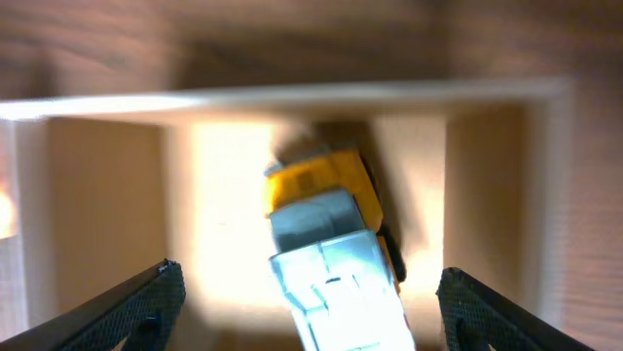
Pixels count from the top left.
camera depth of pixel (264, 224) = 20.5 cm
distance pixel (575, 135) to pixel (52, 70) = 33.4 cm
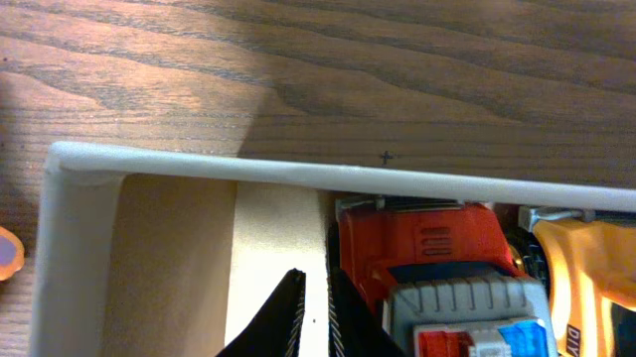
camera depth of pixel (139, 94) = 14.0 cm
distance pixel (298, 111) to pixel (592, 50) = 13.3 cm
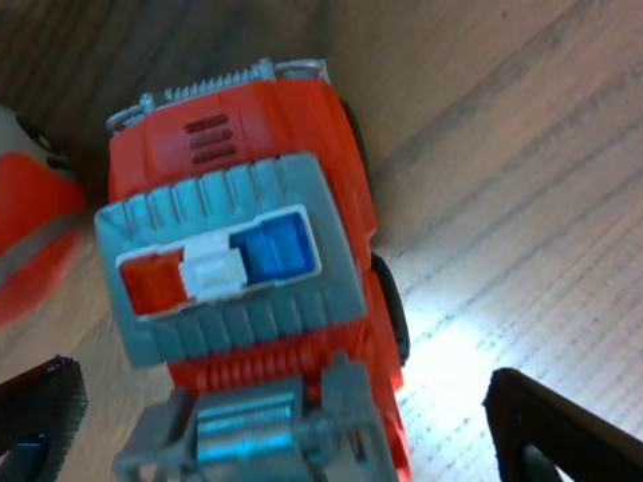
camera depth of pixel (47, 192) = 9.4 cm
distance pixel (156, 433) to pixel (598, 439) = 6.7 cm
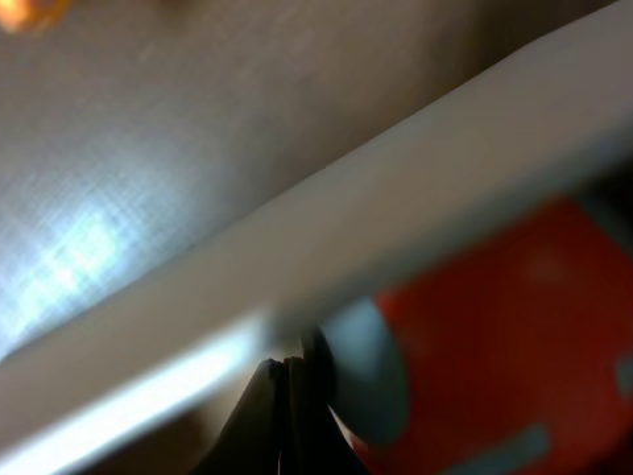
camera depth of pixel (464, 300) = 8.8 cm
distance pixel (569, 327) to pixel (464, 300) = 2.1 cm
